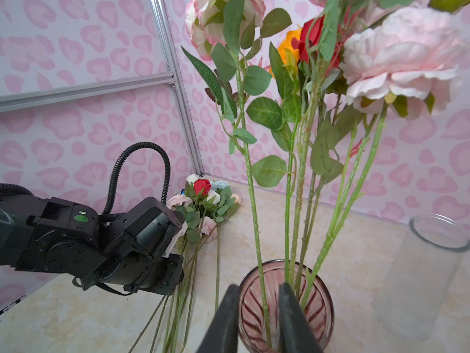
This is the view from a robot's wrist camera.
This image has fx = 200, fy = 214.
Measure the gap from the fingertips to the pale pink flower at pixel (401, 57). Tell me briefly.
My estimate: 14.7 cm.

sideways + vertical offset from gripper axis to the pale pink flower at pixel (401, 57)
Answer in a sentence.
It's 8.6 cm right and 9.5 cm up in the gripper's frame.

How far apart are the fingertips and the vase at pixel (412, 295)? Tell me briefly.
32.8 cm away.

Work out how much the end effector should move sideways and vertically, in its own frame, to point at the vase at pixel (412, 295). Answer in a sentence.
Aligning the claw with the vase at pixel (412, 295) in the gripper's own frame takes 23.3 cm right and 19.1 cm down.

